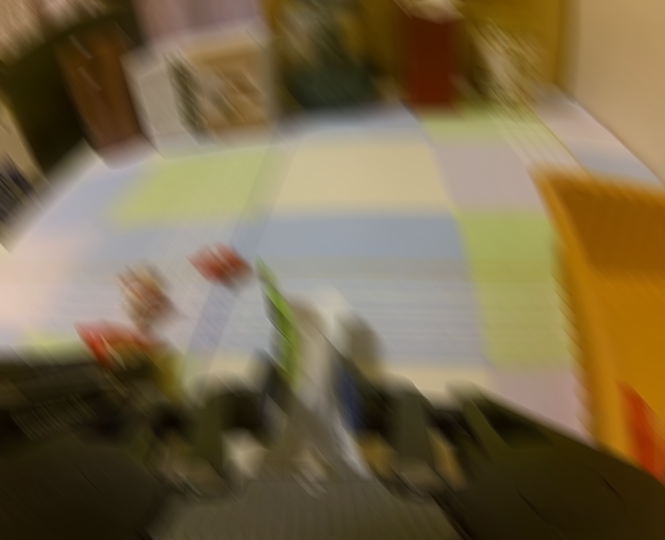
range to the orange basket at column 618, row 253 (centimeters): 20.8
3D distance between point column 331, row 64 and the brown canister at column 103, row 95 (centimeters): 33.1
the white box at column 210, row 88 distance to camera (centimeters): 41.2
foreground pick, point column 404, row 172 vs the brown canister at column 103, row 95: point column 404, row 172
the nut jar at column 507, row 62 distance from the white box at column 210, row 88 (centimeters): 38.3
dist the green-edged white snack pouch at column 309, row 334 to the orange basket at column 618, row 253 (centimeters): 22.7
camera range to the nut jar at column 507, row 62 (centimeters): 39.4
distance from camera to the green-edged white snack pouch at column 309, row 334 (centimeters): 13.8
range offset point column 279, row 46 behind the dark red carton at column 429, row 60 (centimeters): 8.2
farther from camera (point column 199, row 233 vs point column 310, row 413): point column 199, row 233
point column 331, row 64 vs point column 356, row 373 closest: point column 356, row 373
